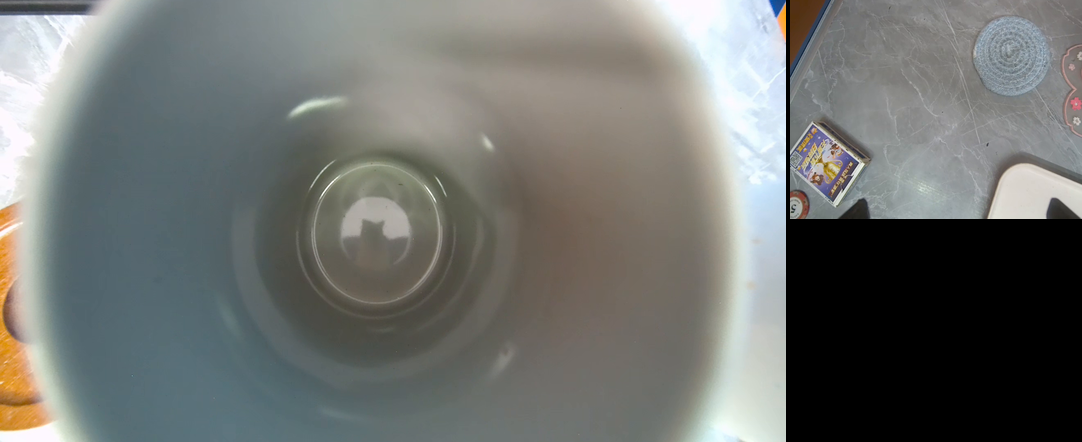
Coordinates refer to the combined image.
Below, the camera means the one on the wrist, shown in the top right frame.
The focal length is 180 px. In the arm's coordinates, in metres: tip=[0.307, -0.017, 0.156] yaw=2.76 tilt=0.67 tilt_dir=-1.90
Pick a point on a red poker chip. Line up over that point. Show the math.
Red poker chip: pixel (794, 208)
Spot straight below the gripper: (961, 172)
Offset right in the picture: about -0.219 m
Offset up in the picture: about -0.043 m
Picture right, in the arm's axes = (cos(yaw), sin(yaw)) = (cos(2.76), sin(2.76)) = (-0.928, 0.372)
Picture up, in the arm's axes = (-sin(yaw), cos(yaw)) = (-0.372, -0.928)
Move = offset right * picture right + offset up * picture up = -0.219 * (-0.928, 0.372) + (-0.043) * (-0.372, -0.928) = (0.219, -0.042) m
Goal = tip + move = (0.307, -0.017) + (0.219, -0.042) = (0.526, -0.059) m
Distance to move = sqrt(0.219^2 + (-0.042)^2) = 0.223 m
Lined up before moving (within 0.02 m)? 0.223 >= 0.02, so no
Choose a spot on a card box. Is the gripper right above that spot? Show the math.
Card box: pixel (827, 163)
Spot straight below the gripper: (961, 172)
Offset right in the picture: about -0.167 m
Offset up in the picture: about 0.012 m
Picture right, in the arm's axes = (cos(yaw), sin(yaw)) = (cos(2.76), sin(2.76)) = (-0.928, 0.372)
Picture up, in the arm's axes = (-sin(yaw), cos(yaw)) = (-0.372, -0.928)
Move = offset right * picture right + offset up * picture up = -0.167 * (-0.928, 0.372) + 0.012 * (-0.372, -0.928) = (0.151, -0.073) m
Goal = tip + move = (0.307, -0.017) + (0.151, -0.073) = (0.458, -0.090) m
Distance to move = sqrt(0.151^2 + (-0.073)^2) = 0.168 m
Lined up (within 0.02 m)? 0.168 >= 0.02, so no
